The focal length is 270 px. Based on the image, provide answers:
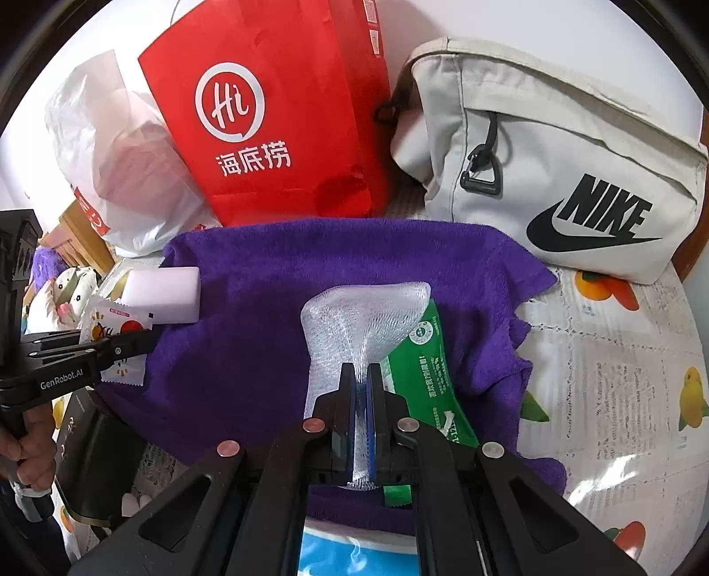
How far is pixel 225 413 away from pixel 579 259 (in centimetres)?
30.9

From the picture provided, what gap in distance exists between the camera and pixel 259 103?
6.80 inches

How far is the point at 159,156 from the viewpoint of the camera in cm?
24.7

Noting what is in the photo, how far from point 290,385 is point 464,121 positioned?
231 mm

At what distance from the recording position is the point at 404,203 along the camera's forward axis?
0.934 ft

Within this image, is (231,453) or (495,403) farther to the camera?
(495,403)

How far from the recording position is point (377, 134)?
21.6cm

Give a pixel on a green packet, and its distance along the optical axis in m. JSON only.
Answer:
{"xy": [432, 372], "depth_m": 0.155}

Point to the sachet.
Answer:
[128,371]

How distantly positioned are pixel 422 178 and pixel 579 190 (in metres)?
0.141

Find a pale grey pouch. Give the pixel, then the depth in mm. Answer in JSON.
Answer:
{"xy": [553, 168], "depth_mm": 140}

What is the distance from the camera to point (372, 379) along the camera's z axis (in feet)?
0.337

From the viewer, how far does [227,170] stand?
0.243 m

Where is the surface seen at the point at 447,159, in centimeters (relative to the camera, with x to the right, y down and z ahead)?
(7.0, -11.4, 19.1)

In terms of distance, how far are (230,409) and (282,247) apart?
14.9 cm

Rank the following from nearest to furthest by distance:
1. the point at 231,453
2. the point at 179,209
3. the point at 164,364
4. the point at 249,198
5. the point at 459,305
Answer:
the point at 231,453 < the point at 459,305 < the point at 164,364 < the point at 249,198 < the point at 179,209

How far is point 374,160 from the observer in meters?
0.225

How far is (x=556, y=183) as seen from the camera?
0.144 meters

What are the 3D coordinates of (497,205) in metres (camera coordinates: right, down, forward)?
(0.105, -0.073, 0.181)

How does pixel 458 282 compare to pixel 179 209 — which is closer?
pixel 458 282
